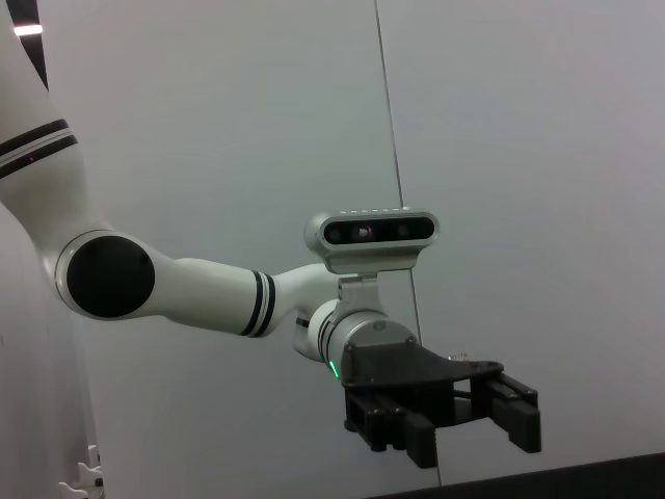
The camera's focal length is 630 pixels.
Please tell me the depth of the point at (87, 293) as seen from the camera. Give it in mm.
456
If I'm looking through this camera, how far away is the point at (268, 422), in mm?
731
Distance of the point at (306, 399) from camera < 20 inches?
No.
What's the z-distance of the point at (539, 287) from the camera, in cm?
75.8
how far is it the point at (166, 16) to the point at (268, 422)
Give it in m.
0.490
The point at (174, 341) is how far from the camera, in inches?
28.8
